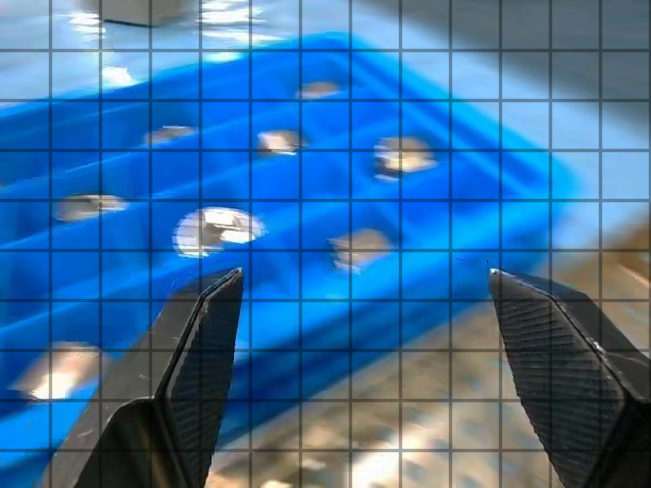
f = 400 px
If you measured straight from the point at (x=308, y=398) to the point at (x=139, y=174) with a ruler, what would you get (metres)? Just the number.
0.152
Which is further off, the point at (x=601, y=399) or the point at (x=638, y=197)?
point at (x=638, y=197)
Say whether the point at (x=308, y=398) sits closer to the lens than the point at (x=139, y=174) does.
yes
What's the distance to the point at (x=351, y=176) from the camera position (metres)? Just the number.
0.210
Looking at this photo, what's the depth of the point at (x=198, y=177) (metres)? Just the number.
0.234
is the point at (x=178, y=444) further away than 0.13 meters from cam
no
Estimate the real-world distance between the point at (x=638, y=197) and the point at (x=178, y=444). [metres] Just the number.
0.267
